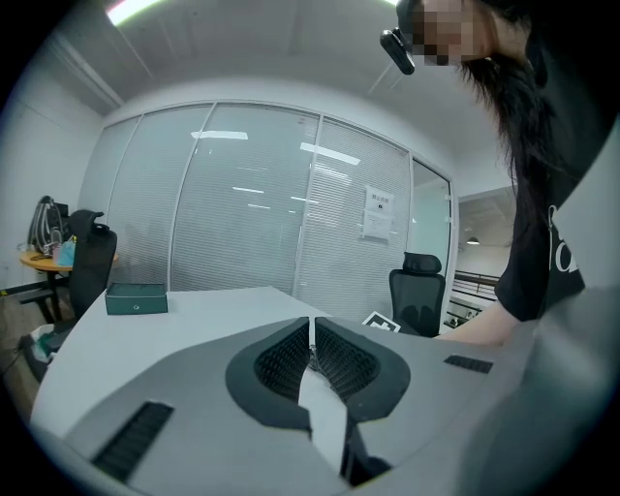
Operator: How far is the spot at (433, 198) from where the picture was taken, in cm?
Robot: 145.3 cm
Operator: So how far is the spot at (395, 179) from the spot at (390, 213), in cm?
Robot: 37.4 cm
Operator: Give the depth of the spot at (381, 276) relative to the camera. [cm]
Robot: 127.7 cm
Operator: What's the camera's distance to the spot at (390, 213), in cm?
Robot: 126.9 cm
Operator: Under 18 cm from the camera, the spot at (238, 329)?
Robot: no
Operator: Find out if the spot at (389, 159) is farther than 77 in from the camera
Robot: no
